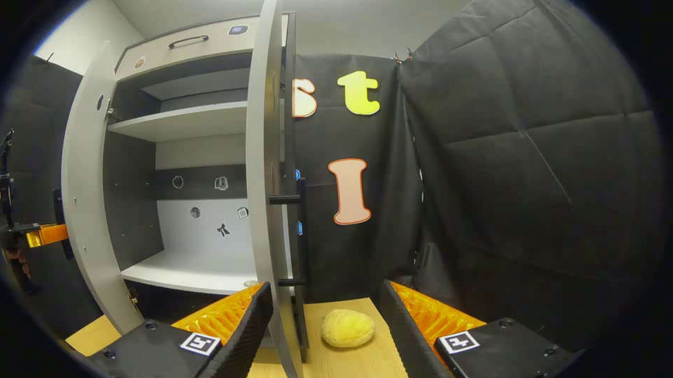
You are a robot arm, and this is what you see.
### I want to know how far point (206, 85) is from the camera.
0.513 metres

### I want to know how far point (449, 261) is from the camera.
0.722 metres

### I want to know how far point (411, 111) is from the camera.
0.911 metres

### I want to know how far point (174, 84) is from the camera.
0.443 metres

### I want to know how far point (340, 164) is from the camera.
0.884 metres

### I want to know how far point (207, 177) is from the camera.
0.591 metres

